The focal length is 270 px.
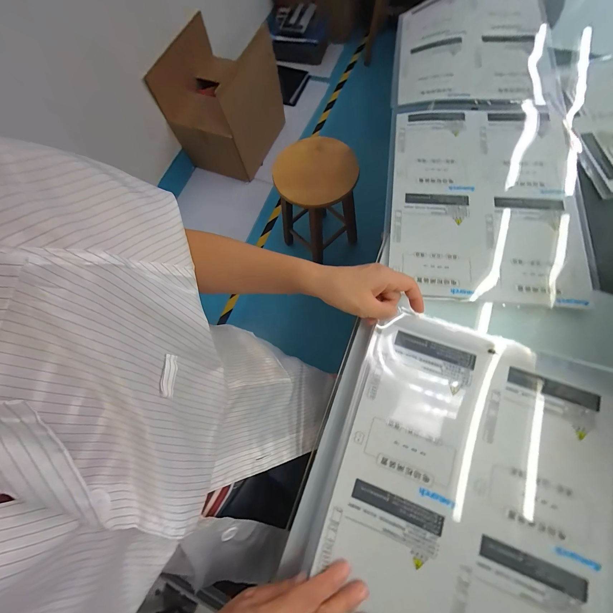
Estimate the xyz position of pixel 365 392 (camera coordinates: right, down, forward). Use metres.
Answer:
(0.073, 0.106, 0.335)

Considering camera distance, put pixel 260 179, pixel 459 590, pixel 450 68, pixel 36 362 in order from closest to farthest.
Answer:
pixel 36 362 < pixel 459 590 < pixel 450 68 < pixel 260 179

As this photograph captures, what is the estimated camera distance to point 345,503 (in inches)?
11.76

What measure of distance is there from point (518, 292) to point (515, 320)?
0.128 feet

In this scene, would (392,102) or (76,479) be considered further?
(392,102)

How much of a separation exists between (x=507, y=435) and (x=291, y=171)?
934 mm

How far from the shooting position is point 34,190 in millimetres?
151

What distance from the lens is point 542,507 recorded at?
0.933 ft

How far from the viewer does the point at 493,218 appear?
419mm

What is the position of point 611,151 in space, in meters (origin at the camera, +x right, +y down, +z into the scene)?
(0.496, -0.252, 0.440)

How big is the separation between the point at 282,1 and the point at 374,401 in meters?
2.81

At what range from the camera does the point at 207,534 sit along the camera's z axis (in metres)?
0.30

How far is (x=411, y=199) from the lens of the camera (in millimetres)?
444

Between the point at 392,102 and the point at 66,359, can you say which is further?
the point at 392,102

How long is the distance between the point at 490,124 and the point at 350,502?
0.63 metres

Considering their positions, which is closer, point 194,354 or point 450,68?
point 194,354

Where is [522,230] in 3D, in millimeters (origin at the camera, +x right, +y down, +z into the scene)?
(327, -115, 409)

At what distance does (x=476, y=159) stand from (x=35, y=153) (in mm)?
559

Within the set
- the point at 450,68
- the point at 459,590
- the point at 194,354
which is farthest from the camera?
the point at 450,68

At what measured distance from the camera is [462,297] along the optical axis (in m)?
0.39

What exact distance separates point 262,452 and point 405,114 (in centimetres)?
62.4

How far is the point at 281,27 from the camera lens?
1.88 meters

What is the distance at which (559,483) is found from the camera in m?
0.29
